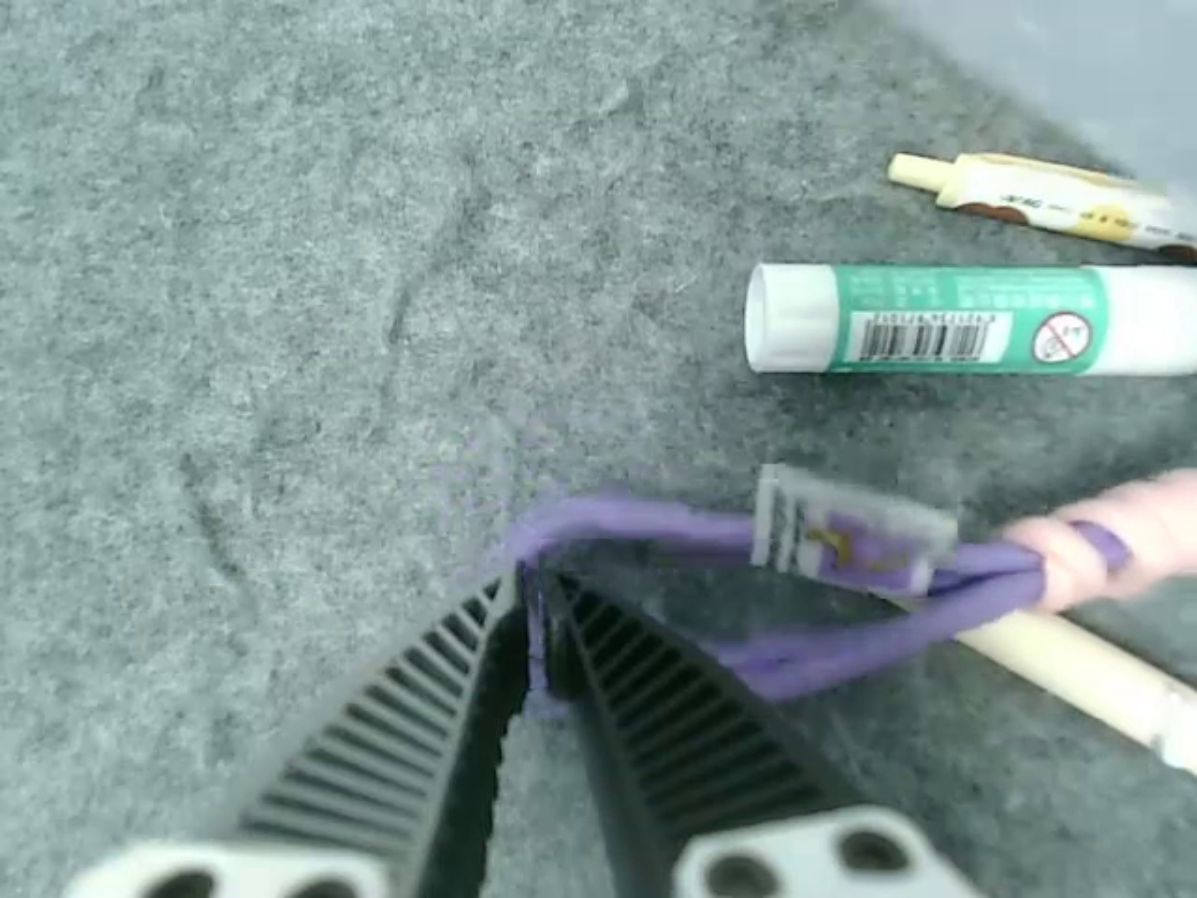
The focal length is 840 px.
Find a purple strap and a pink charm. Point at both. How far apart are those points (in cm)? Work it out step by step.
Purple strap: at (634, 535), depth ≈ 15.5 cm
Pink charm: at (1143, 535), depth ≈ 13.8 cm
Offset across the image ≈ 8.2 cm
Depth offset = 15.5 - 13.8 = 1.7 cm
Total distance = √(offset across the image² + depth offset²) = √(8.2² + 1.7²) = 8.4 cm
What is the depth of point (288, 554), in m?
0.159
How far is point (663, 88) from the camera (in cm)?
18.3
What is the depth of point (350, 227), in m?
0.176
